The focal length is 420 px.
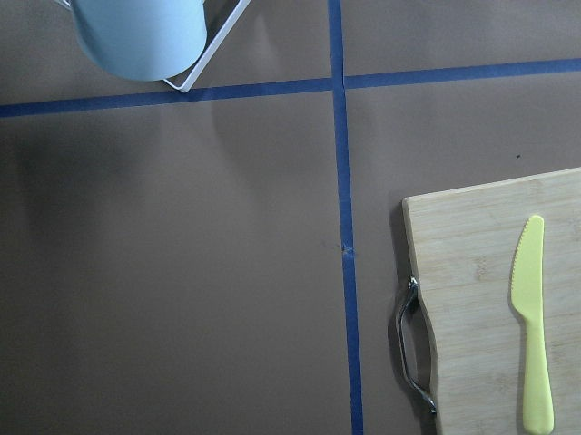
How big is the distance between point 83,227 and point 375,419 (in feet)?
0.925

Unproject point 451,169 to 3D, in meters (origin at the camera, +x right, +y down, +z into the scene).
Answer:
(0.123, -0.039, 0.324)

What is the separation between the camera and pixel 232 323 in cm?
34.0

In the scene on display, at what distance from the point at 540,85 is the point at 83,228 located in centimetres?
37.0

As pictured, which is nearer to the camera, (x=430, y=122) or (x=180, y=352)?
(x=430, y=122)

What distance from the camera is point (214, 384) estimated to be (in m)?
0.345

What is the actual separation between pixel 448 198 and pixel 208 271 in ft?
0.632

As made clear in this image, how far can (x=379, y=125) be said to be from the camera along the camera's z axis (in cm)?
32.4

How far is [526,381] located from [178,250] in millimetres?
288

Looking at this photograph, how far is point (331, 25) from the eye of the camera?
0.320m

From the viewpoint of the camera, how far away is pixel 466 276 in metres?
0.316

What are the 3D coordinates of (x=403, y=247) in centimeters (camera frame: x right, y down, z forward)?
(8.8, 2.2, 33.1)

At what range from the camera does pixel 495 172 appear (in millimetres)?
323

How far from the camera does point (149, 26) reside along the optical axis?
0.685ft

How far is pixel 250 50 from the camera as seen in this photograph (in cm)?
32.4

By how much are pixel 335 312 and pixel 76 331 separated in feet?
0.692

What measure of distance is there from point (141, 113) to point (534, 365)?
359 mm

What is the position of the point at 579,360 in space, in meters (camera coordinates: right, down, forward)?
(0.220, 0.107, 0.320)

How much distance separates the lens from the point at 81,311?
34.3 cm

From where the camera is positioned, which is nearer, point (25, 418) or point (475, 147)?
point (475, 147)
